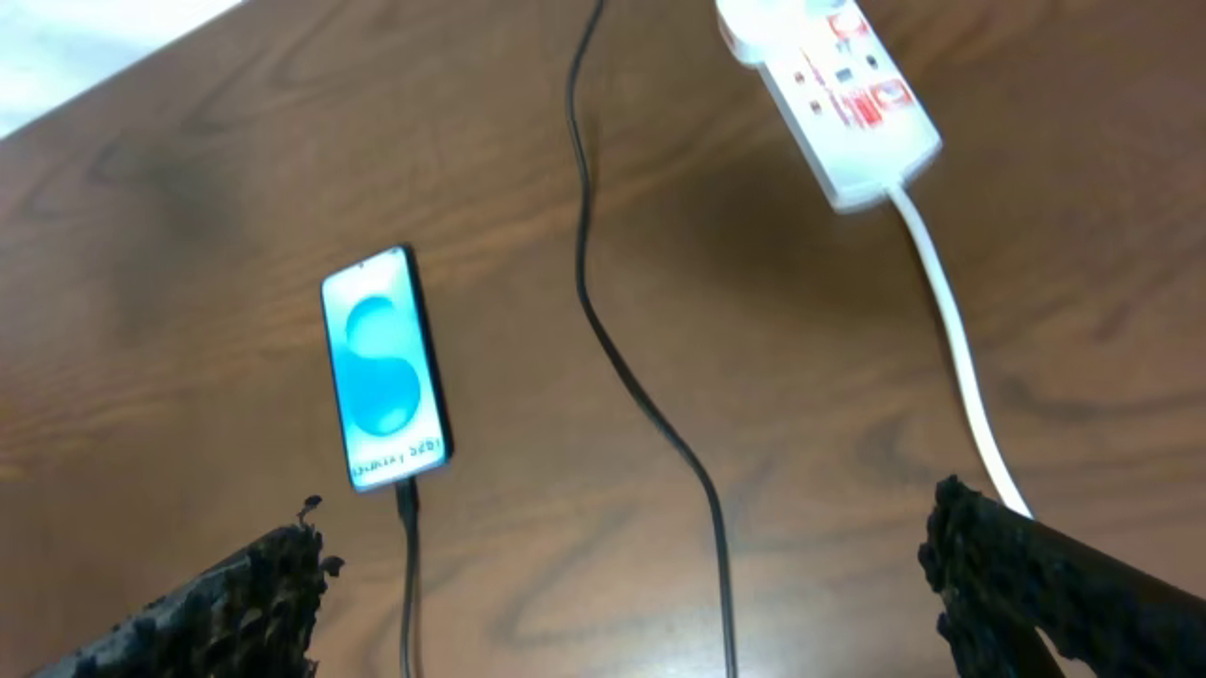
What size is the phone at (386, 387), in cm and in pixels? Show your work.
True size ≈ 15.4 cm
Endpoints: (361, 263), (404, 477)
Size in pixels = √((404 - 361)² + (477 - 263)²) = 218 px
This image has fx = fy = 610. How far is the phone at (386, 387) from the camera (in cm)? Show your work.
Distance from the camera = focal length · true size / size in pixels = 610 · 15.4 / 218 = 43.1 cm
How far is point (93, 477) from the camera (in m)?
0.466
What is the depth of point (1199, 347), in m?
0.297
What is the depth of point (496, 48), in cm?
45.8
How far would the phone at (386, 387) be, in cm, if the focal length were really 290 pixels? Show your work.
Distance from the camera = focal length · true size / size in pixels = 290 · 15.4 / 218 = 20.5 cm
